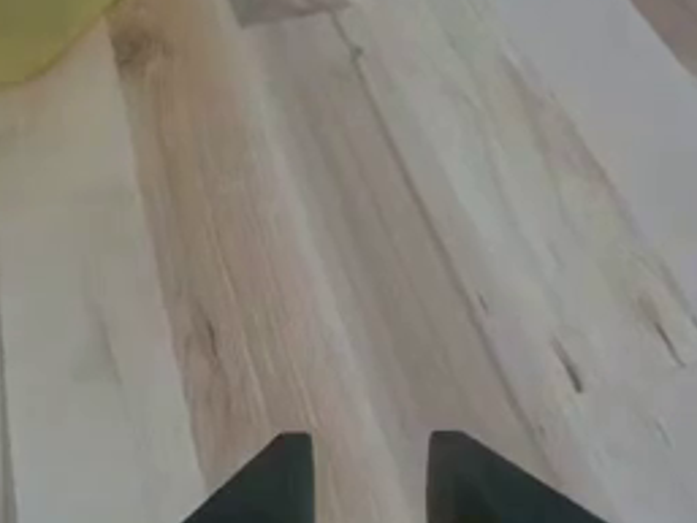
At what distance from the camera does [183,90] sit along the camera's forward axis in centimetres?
28.7

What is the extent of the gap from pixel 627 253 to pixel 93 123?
0.17 m

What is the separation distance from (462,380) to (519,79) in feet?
0.38

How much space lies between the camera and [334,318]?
0.23 meters

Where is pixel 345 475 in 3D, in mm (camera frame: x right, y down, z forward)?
(-1, 50, 204)

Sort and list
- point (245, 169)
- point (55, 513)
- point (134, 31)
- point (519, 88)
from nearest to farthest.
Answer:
point (55, 513) → point (245, 169) → point (519, 88) → point (134, 31)

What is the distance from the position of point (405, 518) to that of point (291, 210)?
3.84 inches

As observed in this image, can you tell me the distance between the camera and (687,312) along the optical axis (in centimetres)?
23.3

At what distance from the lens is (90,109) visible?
0.926 feet

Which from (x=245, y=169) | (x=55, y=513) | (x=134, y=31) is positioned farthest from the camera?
(x=134, y=31)

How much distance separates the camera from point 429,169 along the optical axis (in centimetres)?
26.5

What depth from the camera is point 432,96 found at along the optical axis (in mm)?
284

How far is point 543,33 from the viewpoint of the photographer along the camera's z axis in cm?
30.3

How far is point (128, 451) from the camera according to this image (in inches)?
8.15

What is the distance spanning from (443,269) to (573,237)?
0.124 feet

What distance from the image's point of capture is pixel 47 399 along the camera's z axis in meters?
0.21

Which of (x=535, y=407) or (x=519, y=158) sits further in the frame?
(x=519, y=158)

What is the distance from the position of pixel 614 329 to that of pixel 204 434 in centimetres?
10.7

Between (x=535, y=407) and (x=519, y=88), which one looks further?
(x=519, y=88)

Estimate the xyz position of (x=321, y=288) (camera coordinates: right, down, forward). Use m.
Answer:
(-0.008, 0.007, 0.238)

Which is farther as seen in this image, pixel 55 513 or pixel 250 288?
pixel 250 288

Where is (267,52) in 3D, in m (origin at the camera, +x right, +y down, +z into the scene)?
(-0.028, -0.069, 0.299)
